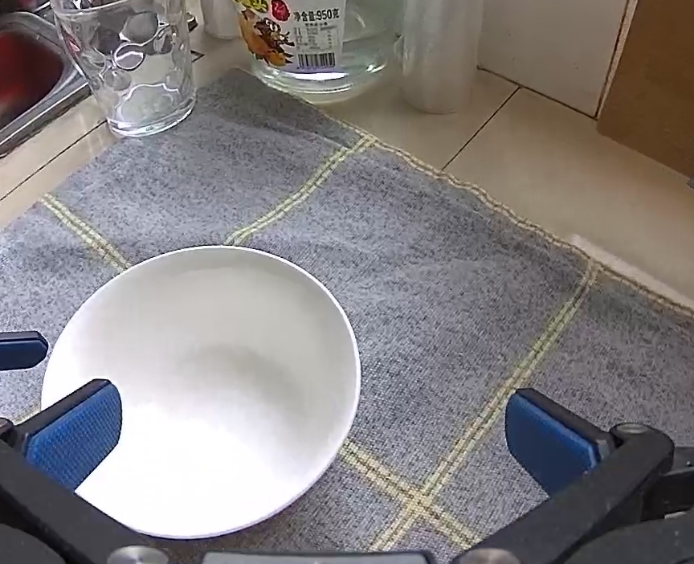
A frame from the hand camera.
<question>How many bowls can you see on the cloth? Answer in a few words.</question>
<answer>Just one bowl.</answer>
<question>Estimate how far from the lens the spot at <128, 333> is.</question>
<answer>Looks like 8.7 inches.</answer>
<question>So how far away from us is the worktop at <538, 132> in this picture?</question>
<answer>Somewhere near 13.7 inches.</answer>
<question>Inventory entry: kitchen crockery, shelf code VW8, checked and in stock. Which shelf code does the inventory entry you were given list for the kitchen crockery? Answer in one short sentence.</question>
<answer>The shelf code listed is VW8.</answer>
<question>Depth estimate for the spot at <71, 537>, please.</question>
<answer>Somewhere near 2.3 inches.</answer>
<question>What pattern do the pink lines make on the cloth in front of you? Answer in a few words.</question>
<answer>The lines are yellow, crossing in a grid.</answer>
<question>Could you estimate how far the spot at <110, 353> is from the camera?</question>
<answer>Approximately 8.4 inches.</answer>
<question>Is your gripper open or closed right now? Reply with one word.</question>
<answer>Open</answer>
